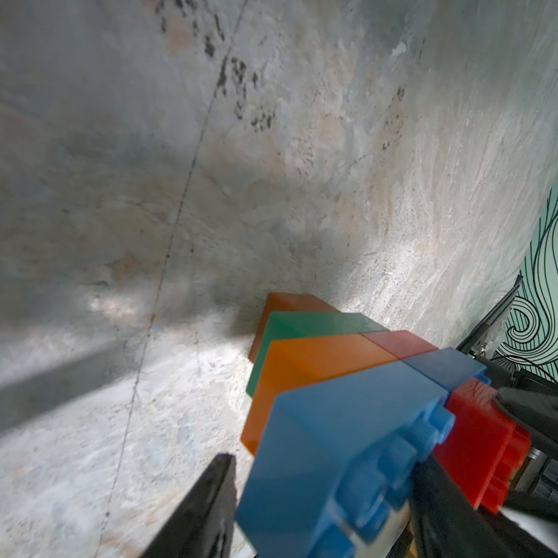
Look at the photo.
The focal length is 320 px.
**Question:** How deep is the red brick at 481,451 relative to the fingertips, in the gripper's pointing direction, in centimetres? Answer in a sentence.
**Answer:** The forward distance from the fingertips along the gripper's axis to the red brick at 481,451 is 0.5 cm.

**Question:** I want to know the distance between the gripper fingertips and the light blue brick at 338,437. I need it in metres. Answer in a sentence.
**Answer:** The light blue brick at 338,437 sits 0.035 m from the gripper's fingertips.

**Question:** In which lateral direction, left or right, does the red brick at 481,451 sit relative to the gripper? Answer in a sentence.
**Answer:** In this image, the red brick at 481,451 sits on the gripper's right.

